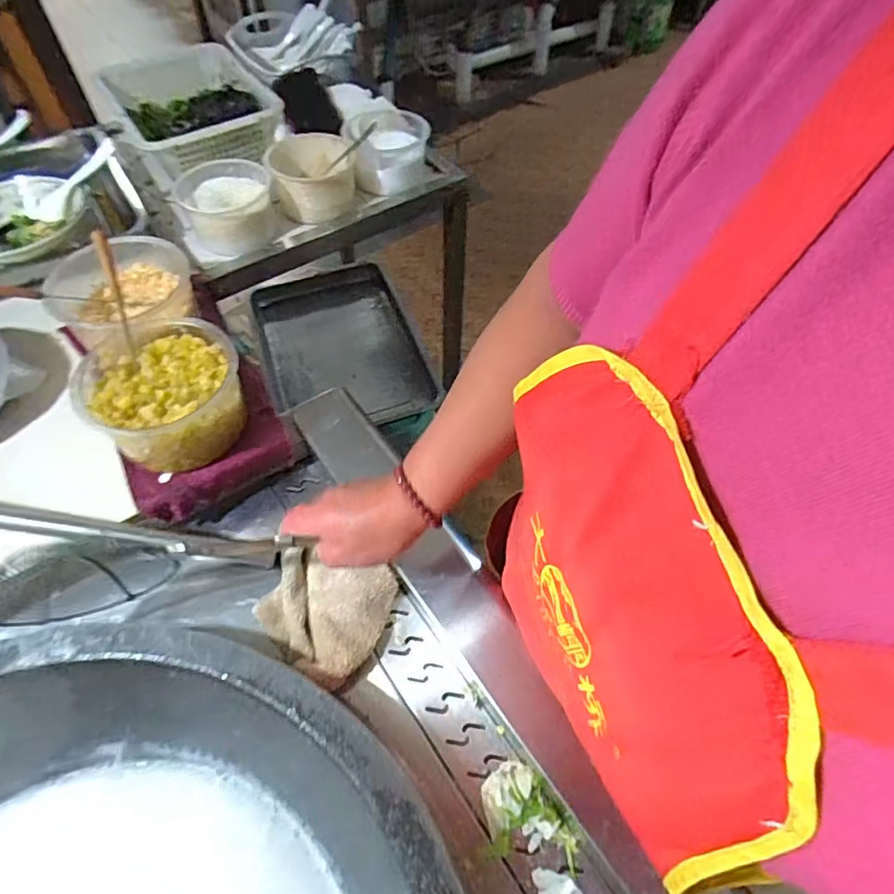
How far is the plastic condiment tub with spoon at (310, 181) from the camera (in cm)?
85.4
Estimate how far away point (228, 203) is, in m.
0.766
